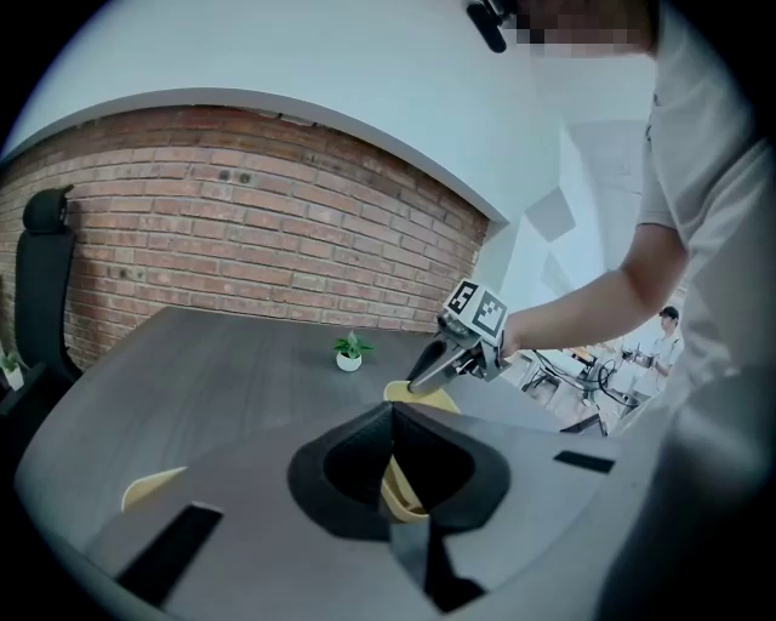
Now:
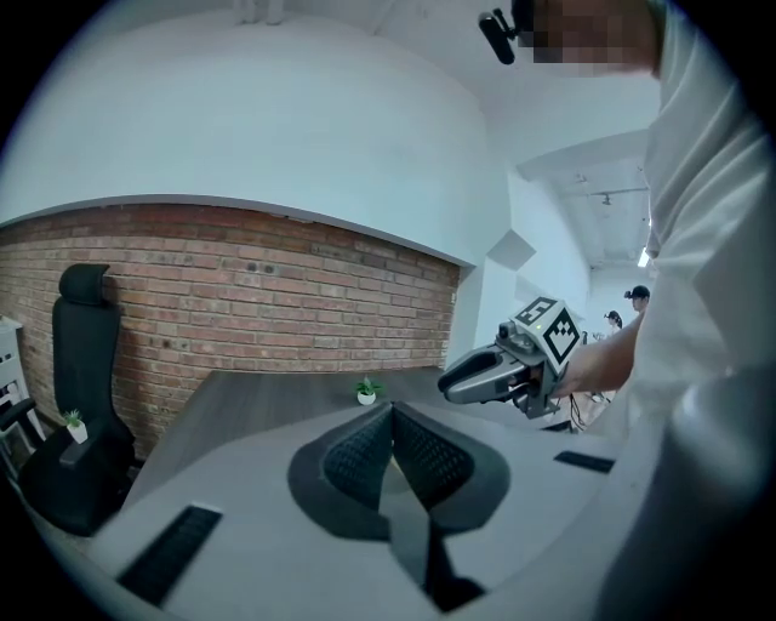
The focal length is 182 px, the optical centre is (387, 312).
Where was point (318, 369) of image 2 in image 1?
[294, 316]
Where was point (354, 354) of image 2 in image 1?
[343, 304]
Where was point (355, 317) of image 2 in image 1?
[351, 254]
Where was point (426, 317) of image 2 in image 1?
[440, 272]
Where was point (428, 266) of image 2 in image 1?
[453, 209]
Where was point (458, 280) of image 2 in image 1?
[484, 237]
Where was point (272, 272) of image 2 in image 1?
[248, 182]
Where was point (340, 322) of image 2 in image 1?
[329, 257]
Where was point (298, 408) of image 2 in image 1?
[250, 363]
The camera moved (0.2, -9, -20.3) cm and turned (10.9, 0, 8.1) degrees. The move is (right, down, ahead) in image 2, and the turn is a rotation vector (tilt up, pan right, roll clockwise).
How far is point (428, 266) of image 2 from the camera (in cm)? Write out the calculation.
Same point in image 1: (453, 209)
Lens distortion: too large to triangulate
Depth by eye ≈ 103.9 cm
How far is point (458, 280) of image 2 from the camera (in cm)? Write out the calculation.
Same point in image 1: (484, 237)
Lens distortion: too large to triangulate
Depth by eye ≈ 115.2 cm
